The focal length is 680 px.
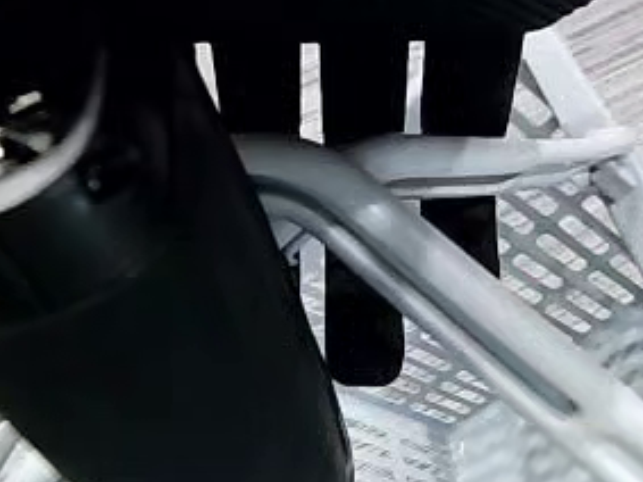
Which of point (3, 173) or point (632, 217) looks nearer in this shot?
point (3, 173)

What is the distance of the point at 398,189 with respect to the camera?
104mm

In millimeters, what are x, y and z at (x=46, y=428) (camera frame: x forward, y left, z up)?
(64, 26, -18)

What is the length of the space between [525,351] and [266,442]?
0.046 m

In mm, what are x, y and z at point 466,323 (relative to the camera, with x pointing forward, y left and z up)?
(99, -21, -12)

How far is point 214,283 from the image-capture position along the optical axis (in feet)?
0.202

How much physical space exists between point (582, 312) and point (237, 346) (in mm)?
254

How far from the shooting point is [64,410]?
6.2 centimetres

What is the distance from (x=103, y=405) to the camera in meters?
0.062

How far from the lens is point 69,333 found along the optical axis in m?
0.056

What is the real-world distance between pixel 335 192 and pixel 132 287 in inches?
1.62

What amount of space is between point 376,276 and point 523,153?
0.034 metres

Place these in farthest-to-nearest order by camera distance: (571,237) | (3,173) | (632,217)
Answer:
1. (571,237)
2. (632,217)
3. (3,173)

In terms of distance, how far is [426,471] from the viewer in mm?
374

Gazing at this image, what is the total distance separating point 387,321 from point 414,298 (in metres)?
0.014

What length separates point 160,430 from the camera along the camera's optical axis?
67 mm

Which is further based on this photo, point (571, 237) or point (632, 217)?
point (571, 237)

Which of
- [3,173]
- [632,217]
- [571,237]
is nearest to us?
[3,173]

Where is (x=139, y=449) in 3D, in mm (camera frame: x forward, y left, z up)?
(68, 18, -21)

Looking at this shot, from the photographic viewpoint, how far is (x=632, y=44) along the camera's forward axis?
1020 millimetres

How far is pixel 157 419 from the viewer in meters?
0.066

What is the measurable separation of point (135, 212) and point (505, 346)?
2.57 inches
